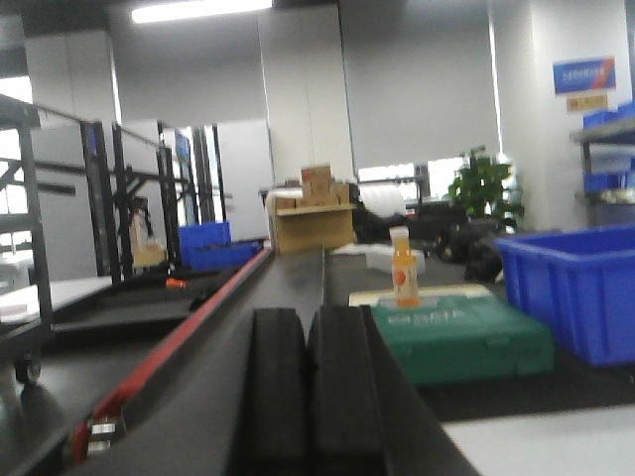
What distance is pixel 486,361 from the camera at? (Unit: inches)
From where the picture was taken, pixel 486,361 is about 30.9 inches away.
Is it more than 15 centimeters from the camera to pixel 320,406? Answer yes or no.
No
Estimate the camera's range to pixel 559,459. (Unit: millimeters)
The camera is separated from pixel 559,459 by 611 millimeters.
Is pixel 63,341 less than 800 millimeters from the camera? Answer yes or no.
No
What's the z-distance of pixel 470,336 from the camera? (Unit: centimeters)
From the lens, pixel 470,336 is about 79.2 centimeters away.
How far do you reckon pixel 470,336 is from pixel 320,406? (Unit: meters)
A string stretched from pixel 470,336 to pixel 320,406 would measure 0.768 meters.
